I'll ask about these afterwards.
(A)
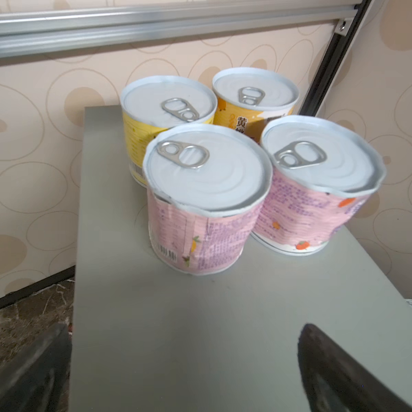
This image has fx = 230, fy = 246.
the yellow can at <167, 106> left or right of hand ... Left
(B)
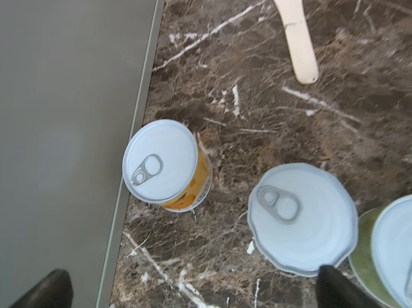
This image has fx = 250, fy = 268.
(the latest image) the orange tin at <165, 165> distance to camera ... 23.3 centimeters
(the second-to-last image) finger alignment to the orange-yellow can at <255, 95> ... Right: 6.3 centimeters, up: 7.9 centimeters
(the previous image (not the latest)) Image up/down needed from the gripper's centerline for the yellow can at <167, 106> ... Up
